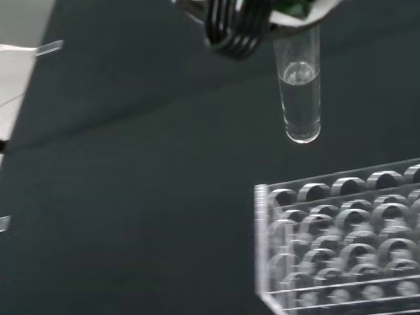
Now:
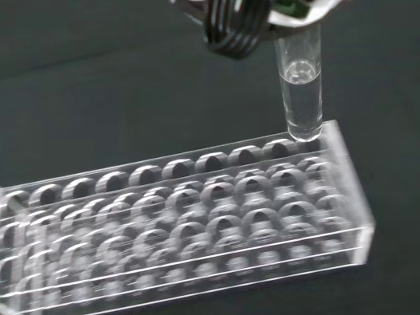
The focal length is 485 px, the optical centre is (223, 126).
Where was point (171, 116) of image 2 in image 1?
[405, 117]
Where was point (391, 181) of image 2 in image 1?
out of view
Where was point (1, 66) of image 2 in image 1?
[223, 75]
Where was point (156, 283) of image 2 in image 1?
[417, 293]
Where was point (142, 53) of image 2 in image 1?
[362, 54]
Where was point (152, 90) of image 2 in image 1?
[379, 91]
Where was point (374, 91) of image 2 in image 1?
out of view
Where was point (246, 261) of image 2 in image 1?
out of view
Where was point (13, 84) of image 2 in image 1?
[236, 90]
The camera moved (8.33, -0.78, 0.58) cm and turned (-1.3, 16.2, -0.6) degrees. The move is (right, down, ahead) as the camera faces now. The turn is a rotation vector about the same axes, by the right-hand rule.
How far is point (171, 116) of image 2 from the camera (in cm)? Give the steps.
Same point in image 1: (405, 117)
Lens distortion: small
With the camera's turn undone = (405, 117) rotated by (1.3, -16.2, 0.6) degrees = (260, 108)
Disparity in x = 260 − 171 = 89 px
Pixels from centre = 260 − 223 = 37 px
Depth = (focal length × move right − pixels from centre × move ahead) / disparity = (485 × 8.33 − 37 × 0.58) / 89 = (4040.05 − 21.46) / 89 = 4018.59 / 89 = 45.2 cm
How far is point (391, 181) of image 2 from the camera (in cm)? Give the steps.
Same point in image 1: out of view, so can't triangulate
Estimated depth ≈ 39.4 cm
